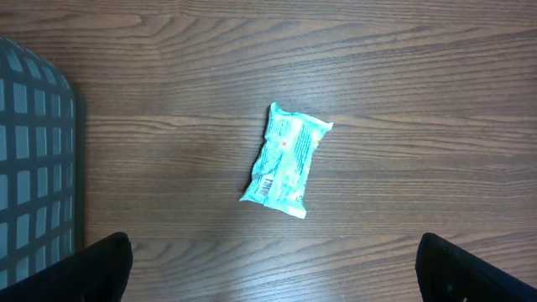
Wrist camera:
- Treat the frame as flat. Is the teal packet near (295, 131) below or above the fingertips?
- The teal packet near (295, 131) appears above the fingertips in the frame.
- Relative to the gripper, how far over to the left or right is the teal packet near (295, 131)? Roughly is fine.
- It's 32 mm right.
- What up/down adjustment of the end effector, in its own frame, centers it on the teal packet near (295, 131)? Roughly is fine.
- Go 50 mm down.
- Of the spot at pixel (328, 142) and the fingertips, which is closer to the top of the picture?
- The spot at pixel (328, 142) is nearer the top of the picture than the fingertips.
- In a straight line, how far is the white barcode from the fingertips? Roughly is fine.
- Close to 234 mm.
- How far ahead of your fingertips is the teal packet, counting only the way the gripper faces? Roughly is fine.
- Roughly 234 mm.
